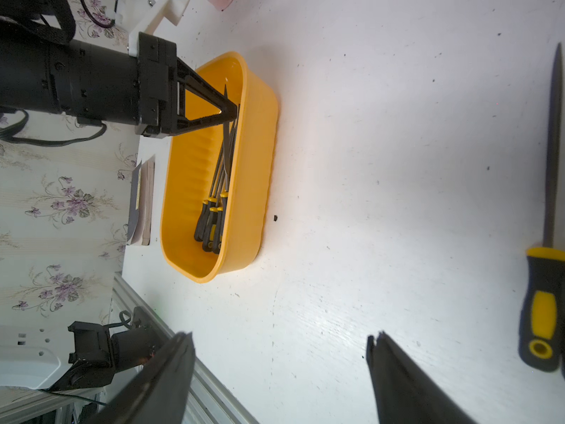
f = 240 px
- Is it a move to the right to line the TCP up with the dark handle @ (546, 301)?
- Yes.
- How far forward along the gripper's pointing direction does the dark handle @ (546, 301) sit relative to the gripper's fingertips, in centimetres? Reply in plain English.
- 3.1 cm in the pointing direction.
